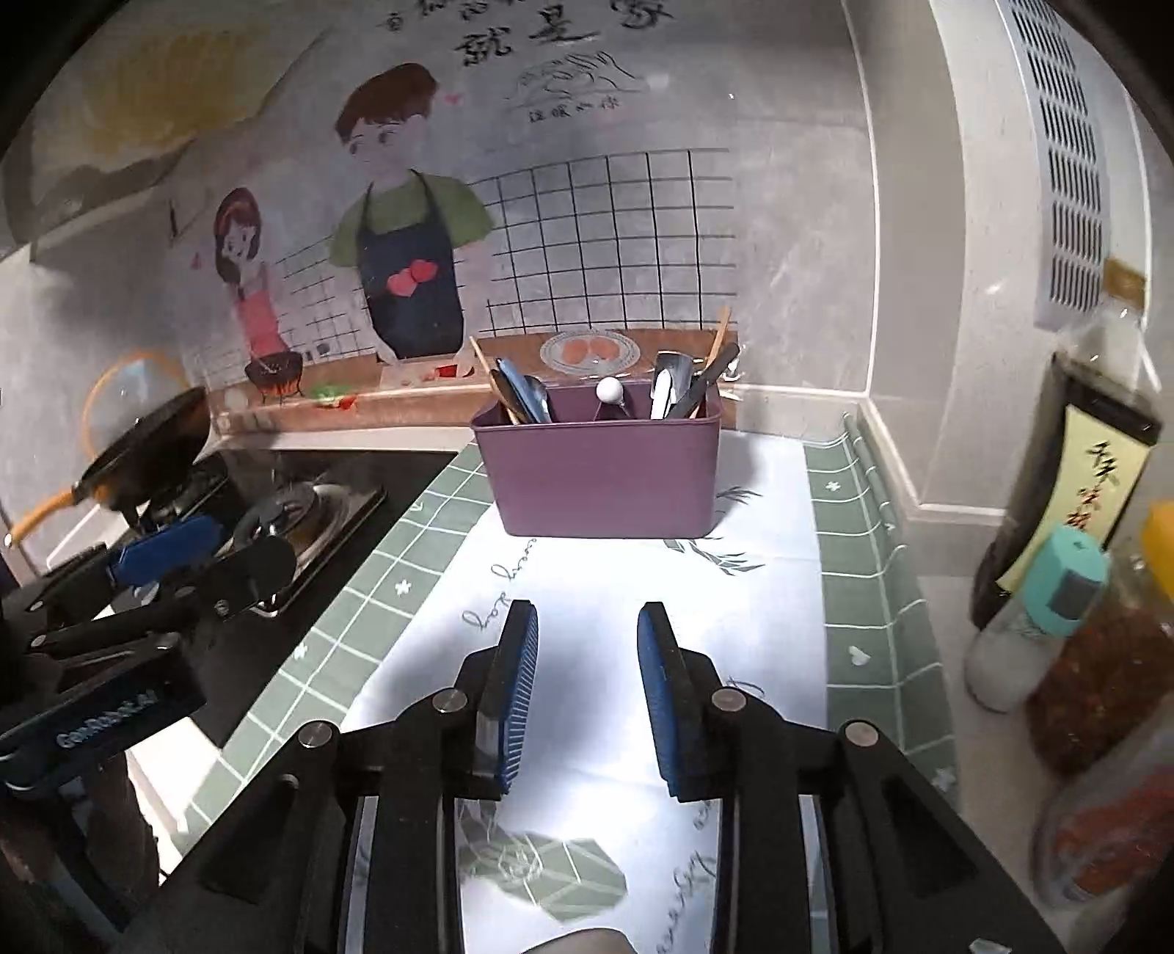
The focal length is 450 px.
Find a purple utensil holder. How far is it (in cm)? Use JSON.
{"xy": [580, 475], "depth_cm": 34.0}
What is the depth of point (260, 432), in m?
0.77
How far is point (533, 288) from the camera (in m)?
0.47
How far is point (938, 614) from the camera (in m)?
0.25
